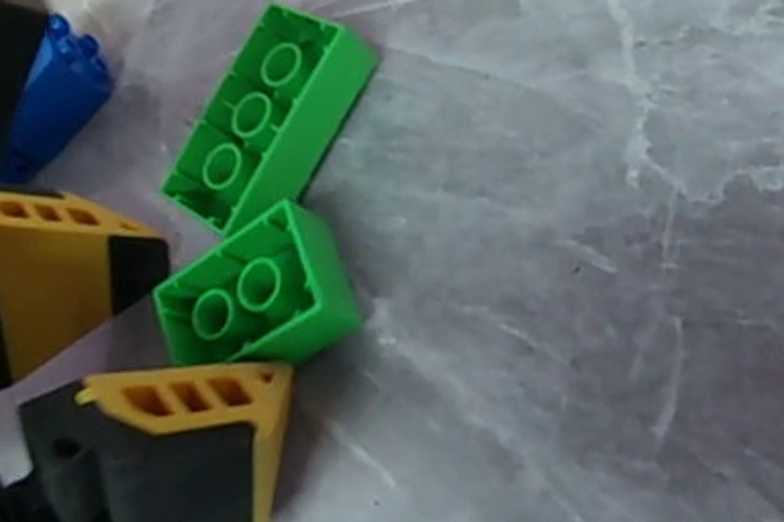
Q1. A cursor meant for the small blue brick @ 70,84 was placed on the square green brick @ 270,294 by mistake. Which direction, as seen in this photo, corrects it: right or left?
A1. Left

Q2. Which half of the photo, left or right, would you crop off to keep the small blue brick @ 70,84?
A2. Right

